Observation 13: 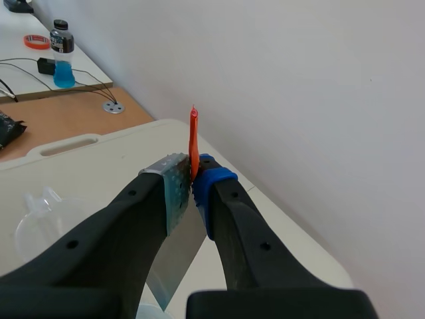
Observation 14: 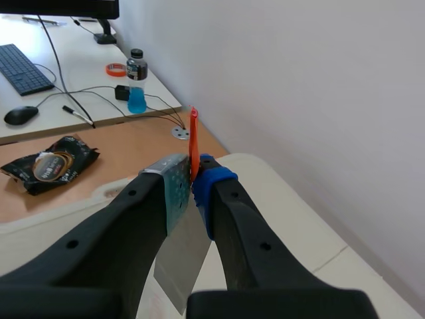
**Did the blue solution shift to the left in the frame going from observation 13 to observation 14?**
No.

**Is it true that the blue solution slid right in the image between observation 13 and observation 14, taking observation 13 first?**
Yes.

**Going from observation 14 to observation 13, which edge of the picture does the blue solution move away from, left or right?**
Right.

